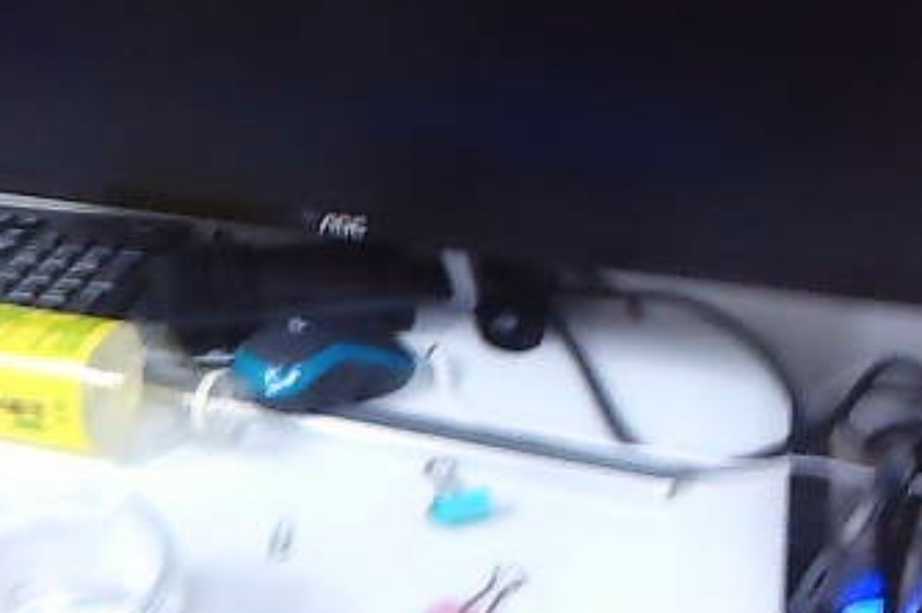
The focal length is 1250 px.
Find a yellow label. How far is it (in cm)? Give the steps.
Location: (9, 368)
Endpoints: (8, 438), (27, 307)
Apparent size = sqrt((27 - 8)**2 + (438 - 307)**2) = 132 px
Physical size ~ 6.4 cm
Depth = focal length * physical size / apparent size = 1250 * 6.4 / 132 = 60.6 cm
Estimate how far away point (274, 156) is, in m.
0.610
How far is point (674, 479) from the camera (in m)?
0.575
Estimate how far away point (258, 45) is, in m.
0.583
